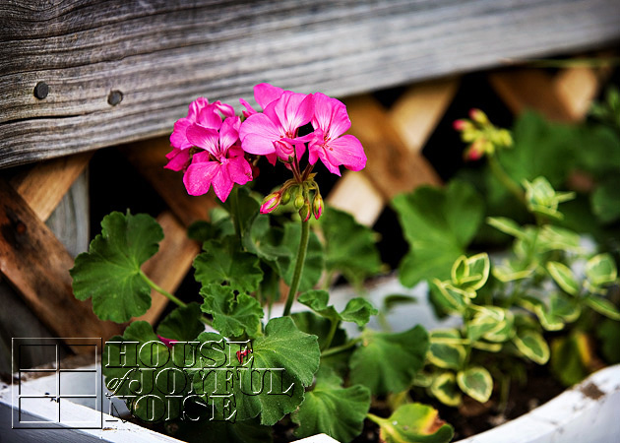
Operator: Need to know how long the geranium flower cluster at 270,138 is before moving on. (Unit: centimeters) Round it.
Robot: about 9 cm
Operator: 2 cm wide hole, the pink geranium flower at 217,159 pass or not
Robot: no
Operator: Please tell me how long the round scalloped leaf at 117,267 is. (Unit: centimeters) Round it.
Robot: about 6 cm
